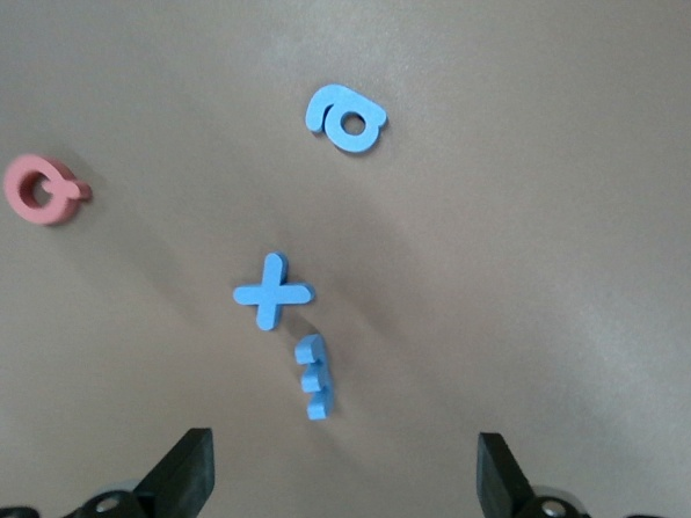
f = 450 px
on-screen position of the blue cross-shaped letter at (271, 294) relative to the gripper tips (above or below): Above
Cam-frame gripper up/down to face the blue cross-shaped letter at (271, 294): Up
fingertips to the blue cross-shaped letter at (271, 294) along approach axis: 56mm
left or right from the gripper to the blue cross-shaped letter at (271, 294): Left
